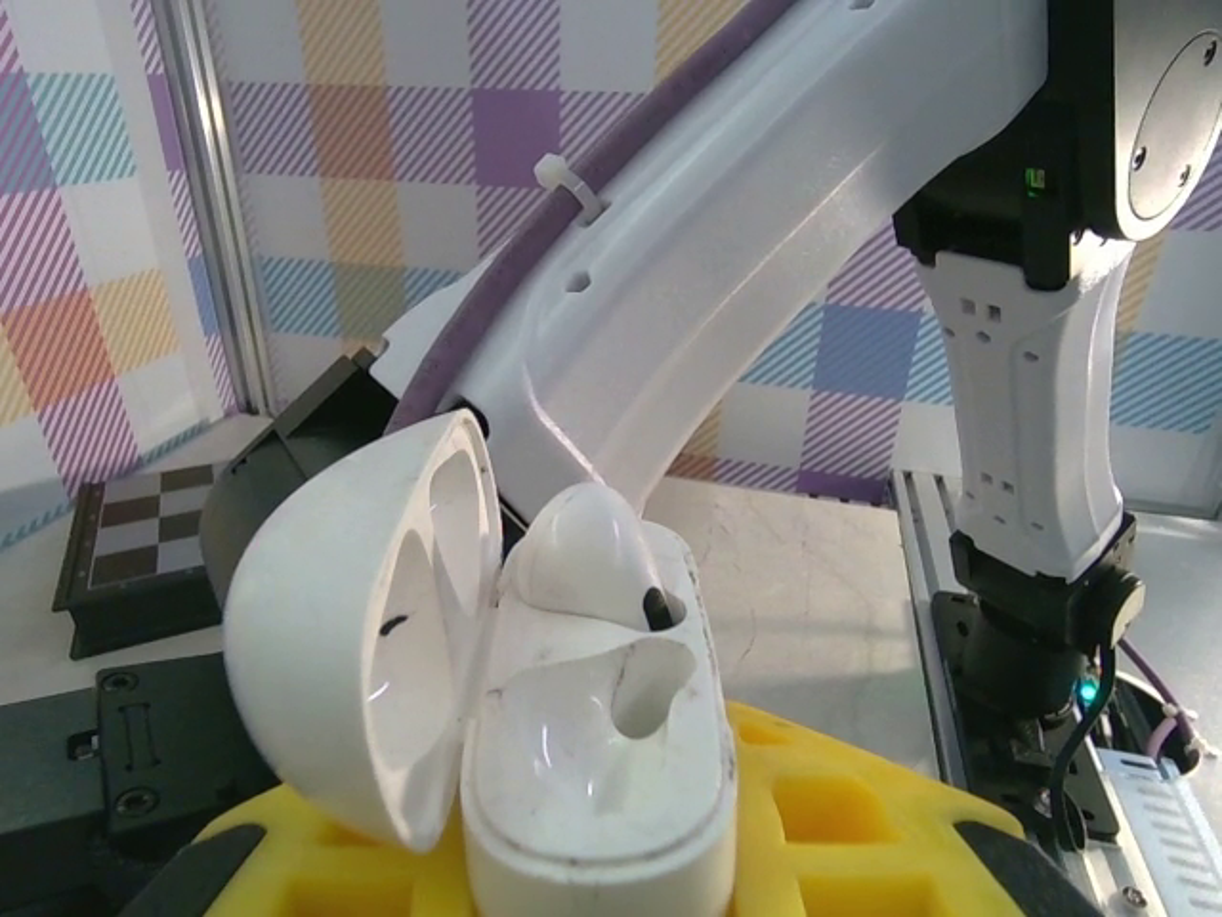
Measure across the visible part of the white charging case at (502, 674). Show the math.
Physical size ≈ 4.3 cm
Edges: (268, 520), (734, 827)
Size in the image = √((734 − 268)² + (827 − 520)²) = 558 px
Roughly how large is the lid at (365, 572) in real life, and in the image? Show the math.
Physical size ≈ 3.3 cm
Edges: (323, 807), (390, 436)
Size in the image = √((390 − 323)² + (807 − 436)²) = 377 px
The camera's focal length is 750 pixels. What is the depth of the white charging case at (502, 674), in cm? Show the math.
Depth = focal length × physical size / size in the image = 750 × 4.3 / 558 = 5.8 cm
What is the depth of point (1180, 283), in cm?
62.9
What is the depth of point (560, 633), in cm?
6.9
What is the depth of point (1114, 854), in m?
0.38
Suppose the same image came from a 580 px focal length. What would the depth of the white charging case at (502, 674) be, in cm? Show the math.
Depth = focal length × physical size / size in the image = 580 × 4.3 / 558 = 4.5 cm
